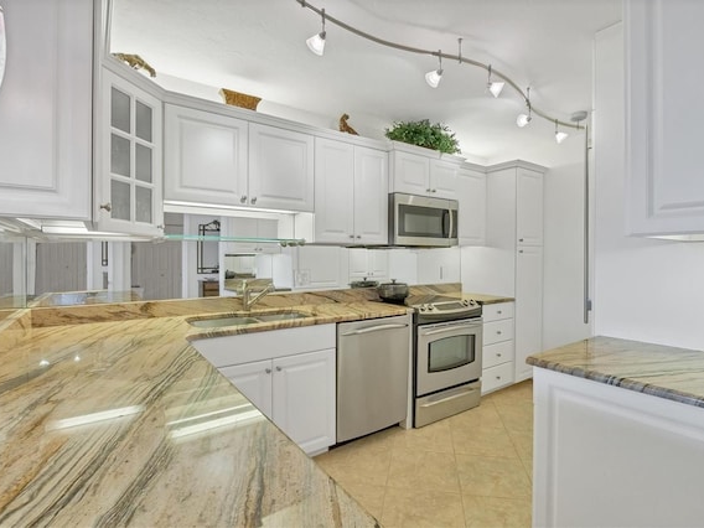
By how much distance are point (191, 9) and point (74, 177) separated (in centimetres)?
114

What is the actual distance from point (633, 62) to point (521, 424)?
8.22ft

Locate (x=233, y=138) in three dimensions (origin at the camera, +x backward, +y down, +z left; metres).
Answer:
(-2.37, -0.80, 0.75)

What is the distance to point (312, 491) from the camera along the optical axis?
567mm

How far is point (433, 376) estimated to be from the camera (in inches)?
111

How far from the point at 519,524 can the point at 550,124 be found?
320 centimetres

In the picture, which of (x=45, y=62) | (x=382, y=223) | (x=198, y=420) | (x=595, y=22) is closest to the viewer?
(x=198, y=420)

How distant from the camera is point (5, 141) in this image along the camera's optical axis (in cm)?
113

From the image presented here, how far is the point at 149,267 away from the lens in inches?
93.0

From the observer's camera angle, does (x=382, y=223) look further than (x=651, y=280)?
Yes

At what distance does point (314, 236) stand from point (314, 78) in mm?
1081

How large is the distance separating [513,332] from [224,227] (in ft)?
9.23

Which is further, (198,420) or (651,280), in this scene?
(651,280)

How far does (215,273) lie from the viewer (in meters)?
2.57

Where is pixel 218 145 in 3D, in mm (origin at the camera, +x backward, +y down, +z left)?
(-2315, -737, 824)

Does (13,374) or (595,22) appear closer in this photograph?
(13,374)

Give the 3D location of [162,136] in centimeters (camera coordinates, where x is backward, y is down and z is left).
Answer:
(-214, -73, 108)

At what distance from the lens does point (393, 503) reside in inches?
75.7

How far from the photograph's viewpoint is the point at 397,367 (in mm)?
2651

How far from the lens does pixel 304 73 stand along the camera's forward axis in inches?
97.3

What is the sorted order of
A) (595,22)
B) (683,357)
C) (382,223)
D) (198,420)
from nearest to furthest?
1. (198,420)
2. (683,357)
3. (595,22)
4. (382,223)

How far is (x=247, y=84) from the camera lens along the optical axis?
265cm

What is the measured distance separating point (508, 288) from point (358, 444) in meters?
2.10
